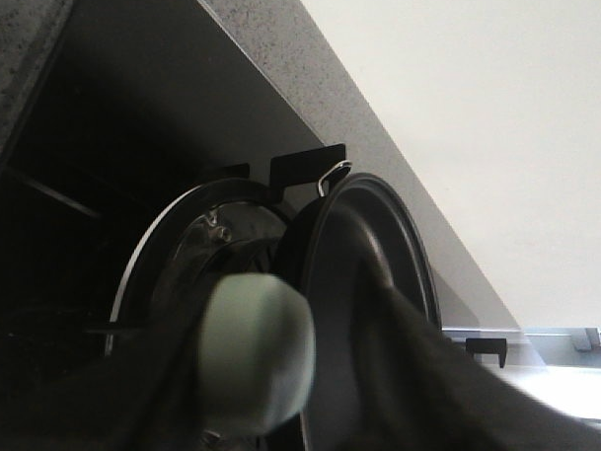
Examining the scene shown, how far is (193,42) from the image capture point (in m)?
0.271

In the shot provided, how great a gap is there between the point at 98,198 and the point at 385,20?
0.956 feet

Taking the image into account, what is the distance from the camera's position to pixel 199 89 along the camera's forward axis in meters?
0.271

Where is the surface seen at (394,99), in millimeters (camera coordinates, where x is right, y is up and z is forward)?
(95, 128, 486)

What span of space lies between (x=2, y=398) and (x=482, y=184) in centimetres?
56.2

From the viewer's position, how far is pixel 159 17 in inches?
9.82

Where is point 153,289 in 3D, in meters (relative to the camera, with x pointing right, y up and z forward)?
(-0.063, -0.027, 0.211)

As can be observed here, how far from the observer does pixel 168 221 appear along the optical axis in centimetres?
22.3

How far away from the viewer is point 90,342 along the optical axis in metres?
0.197

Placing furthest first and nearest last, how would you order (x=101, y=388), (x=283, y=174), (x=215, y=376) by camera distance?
(x=283, y=174), (x=215, y=376), (x=101, y=388)

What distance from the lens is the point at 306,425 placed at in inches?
6.61

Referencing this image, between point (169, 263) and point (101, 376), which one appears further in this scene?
point (169, 263)

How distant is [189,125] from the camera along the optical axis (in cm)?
26.1

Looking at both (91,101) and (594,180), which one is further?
(594,180)

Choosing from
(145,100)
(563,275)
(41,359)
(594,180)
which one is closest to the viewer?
(41,359)

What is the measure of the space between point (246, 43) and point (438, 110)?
247mm

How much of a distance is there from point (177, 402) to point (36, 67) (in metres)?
0.165

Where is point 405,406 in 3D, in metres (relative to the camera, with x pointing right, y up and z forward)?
(0.018, -0.031, 0.086)

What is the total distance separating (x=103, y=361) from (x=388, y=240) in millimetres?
219

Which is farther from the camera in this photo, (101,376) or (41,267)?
(41,267)

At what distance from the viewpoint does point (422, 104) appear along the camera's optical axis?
1.592ft

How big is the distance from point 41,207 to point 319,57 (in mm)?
286

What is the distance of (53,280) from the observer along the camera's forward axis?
18.7 cm
